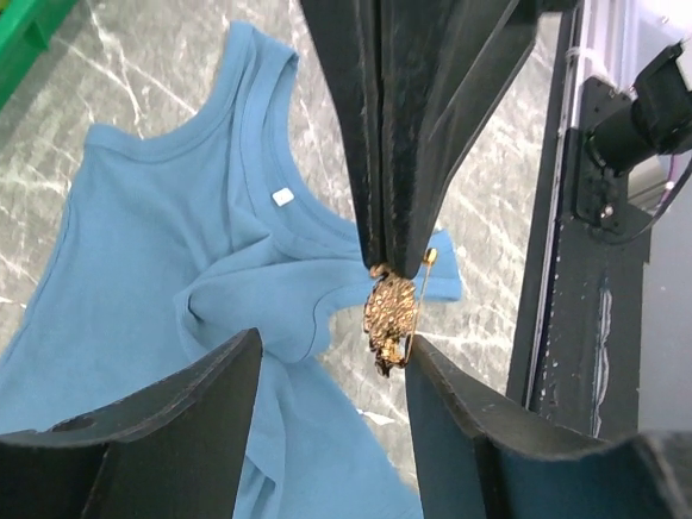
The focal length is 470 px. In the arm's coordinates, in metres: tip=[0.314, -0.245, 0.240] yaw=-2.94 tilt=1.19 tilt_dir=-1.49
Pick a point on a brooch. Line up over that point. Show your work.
Brooch: at (390, 316)
Spot straight below the gripper: (331, 344)
Error right in the image ≈ 0.006 m
Error up in the image ≈ 0.002 m
Image right, in the arm's axes = (cos(yaw), sin(yaw)) = (cos(-2.94), sin(-2.94)) = (-0.980, -0.200)
Image up, in the arm's axes = (-sin(yaw), cos(yaw)) = (0.200, -0.980)
Move = error right · image right + error up · image up = 0.006 · (-0.980, -0.200) + 0.002 · (0.200, -0.980) = (-0.005, -0.003) m
Target = tip + move = (0.314, -0.245) + (-0.005, -0.003) = (0.309, -0.248) m
Distance to move = √((-0.005)² + (-0.003)²) = 0.006 m
Lined up already (within 0.02 m)? 0.006 < 0.02, so yes
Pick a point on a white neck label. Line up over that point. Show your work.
White neck label: at (284, 198)
Spot straight below the gripper: (331, 344)
Error right in the image ≈ 0.011 m (as if seen from straight overhead; perspective puts the point's pixel left of the landing spot)
Error up in the image ≈ 0.161 m
Image right, in the arm's axes = (cos(yaw), sin(yaw)) = (cos(-2.94), sin(-2.94)) = (-0.980, -0.200)
Image up, in the arm's axes = (-sin(yaw), cos(yaw)) = (0.200, -0.980)
Move = error right · image right + error up · image up = 0.011 · (-0.980, -0.200) + 0.161 · (0.200, -0.980) = (0.021, -0.160) m
Target = tip + move = (0.314, -0.245) + (0.021, -0.160) = (0.335, -0.405) m
Distance to move = √(0.021² + (-0.160)²) = 0.161 m
Lined up already (within 0.02 m)? 0.161 ≥ 0.02, so no
